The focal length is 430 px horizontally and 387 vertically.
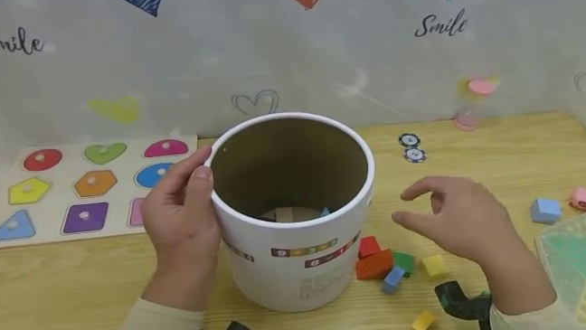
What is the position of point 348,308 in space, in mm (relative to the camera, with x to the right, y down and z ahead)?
(73, 204, 554)

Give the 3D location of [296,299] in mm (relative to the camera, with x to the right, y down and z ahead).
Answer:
(5, 176, 514)

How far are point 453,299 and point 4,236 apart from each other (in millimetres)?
611

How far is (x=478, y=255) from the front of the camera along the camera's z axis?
40.6 centimetres

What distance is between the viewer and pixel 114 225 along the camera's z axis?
645 millimetres

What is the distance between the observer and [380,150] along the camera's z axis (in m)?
0.776

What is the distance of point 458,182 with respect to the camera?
45.8cm

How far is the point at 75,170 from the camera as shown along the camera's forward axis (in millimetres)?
721

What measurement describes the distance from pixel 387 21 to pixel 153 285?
492 millimetres

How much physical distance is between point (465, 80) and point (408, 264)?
0.366 m

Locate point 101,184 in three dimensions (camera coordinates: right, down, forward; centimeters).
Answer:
(-30.0, 3.3, 69.7)

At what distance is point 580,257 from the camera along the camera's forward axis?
1.886ft

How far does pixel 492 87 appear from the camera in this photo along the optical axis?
2.362 ft

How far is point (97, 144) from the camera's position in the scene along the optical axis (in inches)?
30.11

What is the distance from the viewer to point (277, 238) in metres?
0.413

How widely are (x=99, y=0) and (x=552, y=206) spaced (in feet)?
2.303

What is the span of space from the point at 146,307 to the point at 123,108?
41.5 cm
